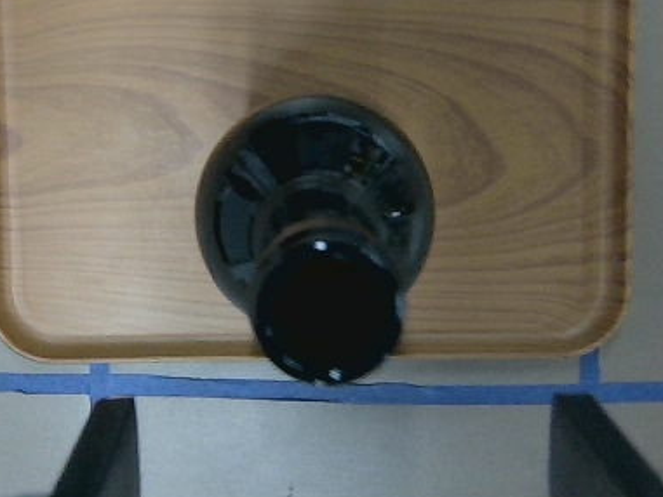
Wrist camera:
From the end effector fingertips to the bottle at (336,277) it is 3.1 cm.
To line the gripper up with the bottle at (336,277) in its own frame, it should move 0.1 cm to the right and 2.5 cm up.
